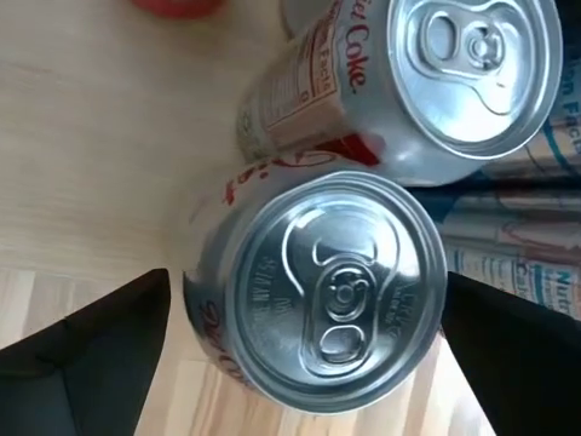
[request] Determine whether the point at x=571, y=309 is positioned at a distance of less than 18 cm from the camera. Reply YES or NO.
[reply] YES
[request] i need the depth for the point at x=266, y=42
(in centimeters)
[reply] about 20.4 cm
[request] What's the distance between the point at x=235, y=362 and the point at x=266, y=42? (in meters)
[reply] about 0.172 m
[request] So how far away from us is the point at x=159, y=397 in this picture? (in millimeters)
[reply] about 235 mm
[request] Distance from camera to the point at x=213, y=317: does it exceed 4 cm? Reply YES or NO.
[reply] YES
